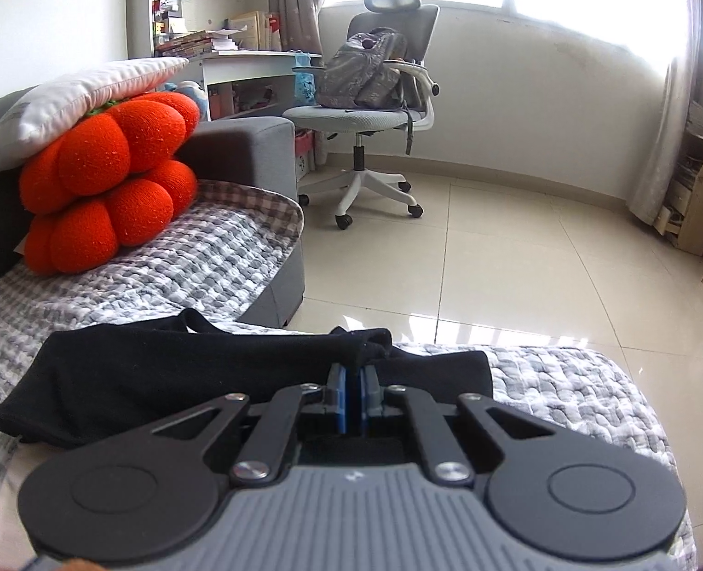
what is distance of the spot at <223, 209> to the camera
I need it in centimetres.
roughly 60.5 centimetres
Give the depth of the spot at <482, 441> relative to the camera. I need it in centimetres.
roughly 6.7 centimetres
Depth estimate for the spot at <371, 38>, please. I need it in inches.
roughly 47.2 inches
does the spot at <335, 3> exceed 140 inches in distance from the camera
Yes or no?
no
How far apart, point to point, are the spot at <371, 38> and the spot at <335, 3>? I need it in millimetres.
roughly 674 millimetres
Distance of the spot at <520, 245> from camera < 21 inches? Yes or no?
no
